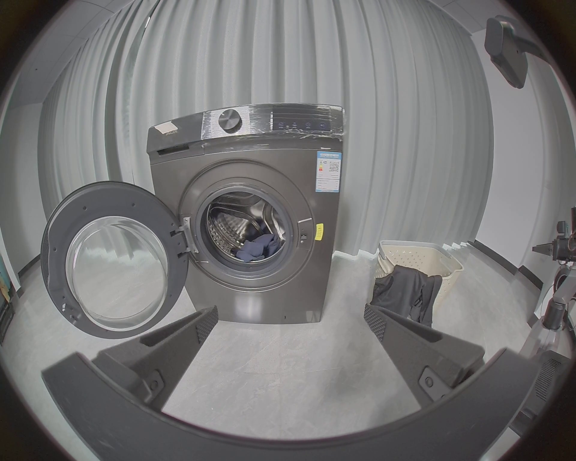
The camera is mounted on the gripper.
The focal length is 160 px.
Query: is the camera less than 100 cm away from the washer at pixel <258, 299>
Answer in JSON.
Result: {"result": true}
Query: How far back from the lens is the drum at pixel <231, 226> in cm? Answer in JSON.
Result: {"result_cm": 80}
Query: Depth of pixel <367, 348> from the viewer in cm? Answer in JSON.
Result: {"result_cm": 52}
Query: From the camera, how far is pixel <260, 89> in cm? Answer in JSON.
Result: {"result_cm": 72}
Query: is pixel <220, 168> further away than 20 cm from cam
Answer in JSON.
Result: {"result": true}
